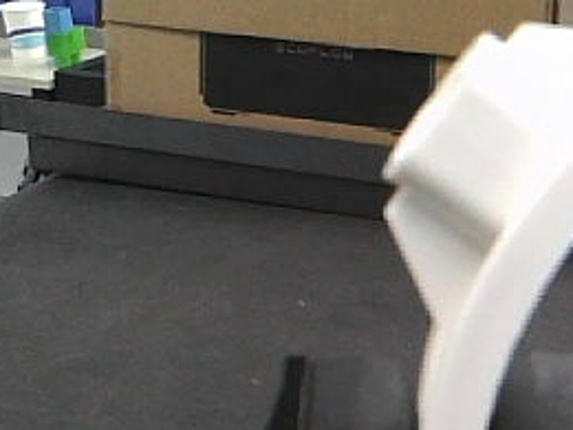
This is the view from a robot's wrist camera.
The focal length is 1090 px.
Operator: Is the blocky collar @ column 477, row 144 less than 20 cm away from where the picture was taken?
Robot: yes
Operator: How far off is point column 106, row 342 from whoever took this picture?
Robot: Roughly 85 cm from the viewpoint.
Operator: depth from camera for point column 53, row 31
Robot: Point column 53, row 31 sits about 171 cm away.
Operator: What's the spatial distance between the blocky collar @ column 477, row 144 and point column 285, row 82?
Robot: Around 97 cm, point to point.
Operator: What's the camera depth reading for point column 314, row 51?
Robot: About 103 cm.
